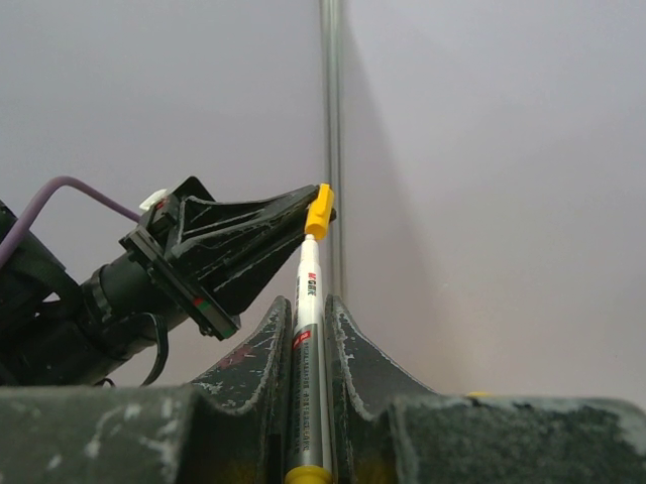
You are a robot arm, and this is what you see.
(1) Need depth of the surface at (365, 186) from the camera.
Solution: Its depth is about 96.7 cm.
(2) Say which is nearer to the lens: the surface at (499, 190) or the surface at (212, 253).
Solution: Looks like the surface at (212, 253).
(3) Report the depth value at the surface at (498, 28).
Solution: The camera is 73.8 cm from the surface at (498, 28).
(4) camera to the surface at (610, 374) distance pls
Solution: 67.5 cm.
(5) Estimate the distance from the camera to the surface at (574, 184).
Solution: Roughly 68.1 cm.
